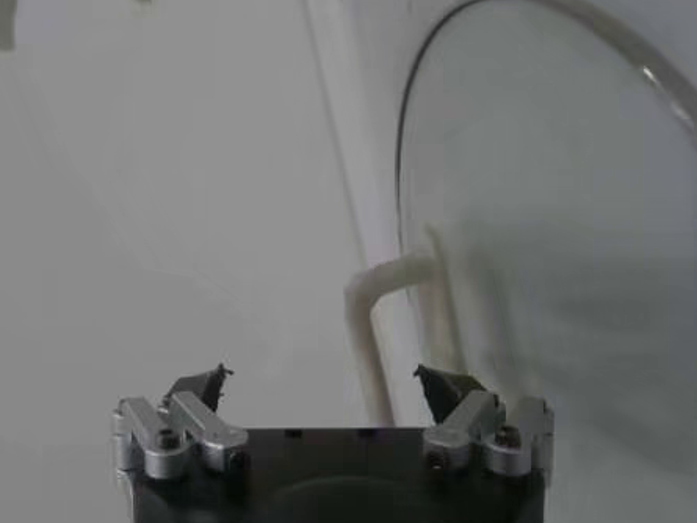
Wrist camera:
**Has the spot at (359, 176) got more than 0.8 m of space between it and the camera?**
No

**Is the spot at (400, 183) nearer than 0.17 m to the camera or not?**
No

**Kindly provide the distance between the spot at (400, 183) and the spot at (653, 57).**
~0.233 m

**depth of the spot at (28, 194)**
~0.499 m

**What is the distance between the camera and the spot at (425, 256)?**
~0.351 m

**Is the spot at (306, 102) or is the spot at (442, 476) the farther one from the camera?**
The spot at (306, 102)

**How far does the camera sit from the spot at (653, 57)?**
~0.135 m

